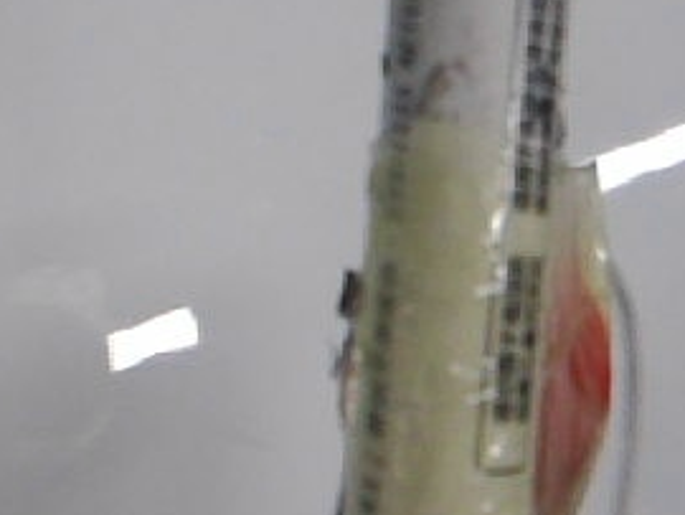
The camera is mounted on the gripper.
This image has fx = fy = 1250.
How far from the camera would you say the surface at (201, 351) is?
[A] 179 millimetres
[B] 95 millimetres
Answer: [A]
How far into the scene is the marker at (460, 267), counting from the camera?
[A] 26 millimetres
[B] 88 millimetres
[C] 48 millimetres
Answer: [B]
What's the z-distance of the surface at (280, 221) from the camera?
[A] 108 millimetres
[B] 187 millimetres
Answer: [B]
